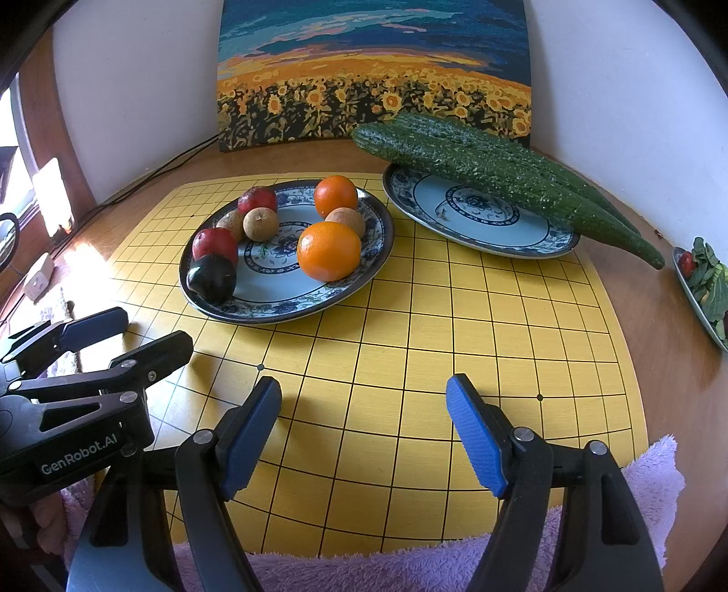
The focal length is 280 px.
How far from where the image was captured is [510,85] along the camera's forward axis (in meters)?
0.277

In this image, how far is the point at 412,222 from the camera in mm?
203

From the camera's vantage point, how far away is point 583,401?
0.110m

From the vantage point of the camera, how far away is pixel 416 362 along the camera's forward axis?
0.132 meters

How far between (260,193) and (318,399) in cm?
14.9

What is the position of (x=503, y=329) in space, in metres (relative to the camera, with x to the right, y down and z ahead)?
(0.077, 0.013, 0.142)

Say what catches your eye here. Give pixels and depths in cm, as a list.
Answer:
- dark plum [211,279]: 13.3 cm
- blue patterned plate [282,310]: 14.2 cm
- sunflower painting [373,68]: 28.9 cm

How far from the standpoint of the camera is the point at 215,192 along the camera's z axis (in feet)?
0.848

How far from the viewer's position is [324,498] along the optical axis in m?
0.092

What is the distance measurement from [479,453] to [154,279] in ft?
0.774

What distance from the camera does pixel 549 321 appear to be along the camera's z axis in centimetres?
14.4

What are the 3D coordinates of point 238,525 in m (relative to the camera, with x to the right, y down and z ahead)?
(-0.053, 0.092, 0.082)

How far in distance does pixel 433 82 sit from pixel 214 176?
32.8 cm

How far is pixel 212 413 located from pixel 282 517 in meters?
0.060

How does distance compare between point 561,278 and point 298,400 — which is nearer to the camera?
point 298,400

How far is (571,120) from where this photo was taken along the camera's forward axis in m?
0.288

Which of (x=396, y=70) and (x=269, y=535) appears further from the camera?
(x=396, y=70)

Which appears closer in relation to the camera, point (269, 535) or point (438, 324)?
point (269, 535)
